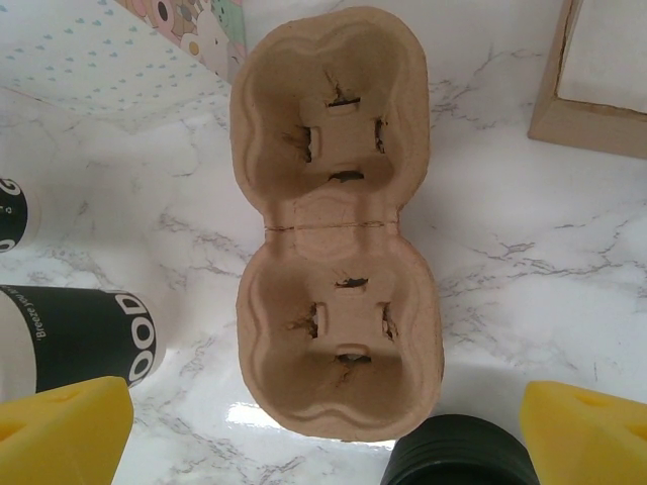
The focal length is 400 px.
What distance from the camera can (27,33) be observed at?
17.8cm

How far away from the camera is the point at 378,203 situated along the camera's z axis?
19.7 cm

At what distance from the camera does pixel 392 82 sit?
0.20 m

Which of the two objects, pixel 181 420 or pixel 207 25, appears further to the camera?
pixel 181 420

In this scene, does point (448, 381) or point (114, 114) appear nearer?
point (448, 381)

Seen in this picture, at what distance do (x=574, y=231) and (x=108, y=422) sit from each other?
23.0cm

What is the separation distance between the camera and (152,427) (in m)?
0.31

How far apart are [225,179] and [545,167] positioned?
0.676 feet

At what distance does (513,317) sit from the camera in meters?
0.23

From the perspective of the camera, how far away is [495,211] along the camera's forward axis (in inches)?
9.01

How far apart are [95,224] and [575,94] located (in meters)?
0.35

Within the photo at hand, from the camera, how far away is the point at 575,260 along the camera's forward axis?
0.707 ft

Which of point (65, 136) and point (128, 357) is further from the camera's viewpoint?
point (65, 136)

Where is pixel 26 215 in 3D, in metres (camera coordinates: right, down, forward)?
(-0.253, -0.026, 0.336)

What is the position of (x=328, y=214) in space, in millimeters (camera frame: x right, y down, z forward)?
(2, -16, 200)

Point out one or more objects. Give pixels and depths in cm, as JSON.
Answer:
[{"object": "carrier", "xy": [339, 227], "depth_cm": 19.8}]

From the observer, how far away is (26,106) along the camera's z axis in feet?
1.18

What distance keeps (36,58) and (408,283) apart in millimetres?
213
